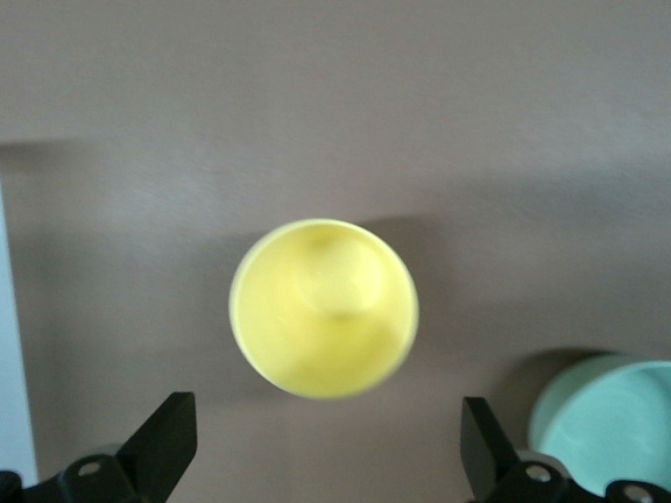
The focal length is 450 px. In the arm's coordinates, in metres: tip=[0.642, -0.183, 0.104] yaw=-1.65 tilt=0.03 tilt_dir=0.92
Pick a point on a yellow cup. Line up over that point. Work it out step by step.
Yellow cup: at (324, 304)
Going straight down, the gripper lands at: (335, 394)
Gap right in the picture ≈ -0.012 m
Gap up in the picture ≈ 0.024 m
Picture right, in the arm's axes = (cos(yaw), sin(yaw)) = (cos(-1.65), sin(-1.65)) = (-0.079, -0.997)
Picture up, in the arm's axes = (-sin(yaw), cos(yaw)) = (0.997, -0.079)
Move = gap right * picture right + gap up * picture up = -0.012 * (-0.079, -0.997) + 0.024 * (0.997, -0.079) = (0.025, 0.010) m
Goal = tip + move = (0.642, -0.183) + (0.025, 0.010) = (0.667, -0.173) m
Length of the move = sqrt(0.025^2 + 0.010^2) = 0.027 m
Lined up before moving (within 0.02 m)? 0.027 >= 0.02, so no
